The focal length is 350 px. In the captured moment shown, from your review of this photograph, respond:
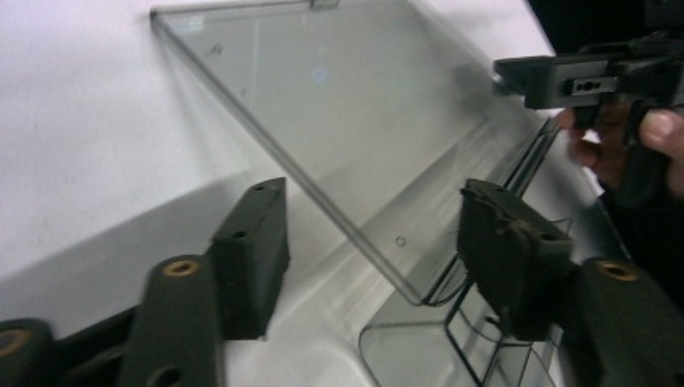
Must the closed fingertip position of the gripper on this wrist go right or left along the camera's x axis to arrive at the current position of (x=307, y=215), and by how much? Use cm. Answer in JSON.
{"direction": "left", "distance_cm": 2.3}

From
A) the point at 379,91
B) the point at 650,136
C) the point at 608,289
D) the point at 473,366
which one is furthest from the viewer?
the point at 650,136

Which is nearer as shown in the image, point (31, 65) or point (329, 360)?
point (31, 65)

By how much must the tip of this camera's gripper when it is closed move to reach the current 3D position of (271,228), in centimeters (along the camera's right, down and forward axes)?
(-2.6, 0.1, -3.0)

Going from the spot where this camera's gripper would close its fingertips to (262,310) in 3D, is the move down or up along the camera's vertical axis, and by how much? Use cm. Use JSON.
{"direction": "down", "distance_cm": 1.8}

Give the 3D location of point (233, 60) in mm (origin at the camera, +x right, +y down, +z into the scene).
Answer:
(-42, -51, 133)

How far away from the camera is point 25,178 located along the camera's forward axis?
0.278 feet

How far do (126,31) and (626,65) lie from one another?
0.246 m

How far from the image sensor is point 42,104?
92 mm

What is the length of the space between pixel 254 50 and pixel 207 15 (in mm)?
21

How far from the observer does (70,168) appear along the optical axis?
9.1 cm

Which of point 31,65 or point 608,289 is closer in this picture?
point 608,289

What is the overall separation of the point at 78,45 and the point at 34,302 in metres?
0.072

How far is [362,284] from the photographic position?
13.9 centimetres

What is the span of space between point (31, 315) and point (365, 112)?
0.464 ft

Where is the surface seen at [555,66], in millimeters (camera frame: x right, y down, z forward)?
(119, -71, 193)

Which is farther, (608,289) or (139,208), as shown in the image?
(139,208)

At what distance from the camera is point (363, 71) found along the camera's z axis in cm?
18.2

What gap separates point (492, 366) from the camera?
0.169 metres

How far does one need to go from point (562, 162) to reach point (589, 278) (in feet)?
1.046

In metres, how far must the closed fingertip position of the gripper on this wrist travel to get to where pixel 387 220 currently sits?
0.047

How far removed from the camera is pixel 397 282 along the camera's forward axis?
0.494 feet

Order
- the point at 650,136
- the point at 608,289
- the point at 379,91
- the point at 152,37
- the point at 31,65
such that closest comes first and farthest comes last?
the point at 608,289, the point at 31,65, the point at 152,37, the point at 379,91, the point at 650,136

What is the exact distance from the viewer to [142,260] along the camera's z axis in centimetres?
9.5

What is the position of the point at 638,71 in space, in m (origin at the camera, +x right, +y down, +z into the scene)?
(0.167, -0.069, 0.196)

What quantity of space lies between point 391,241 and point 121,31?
0.125 m

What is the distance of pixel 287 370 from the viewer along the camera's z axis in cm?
11.0
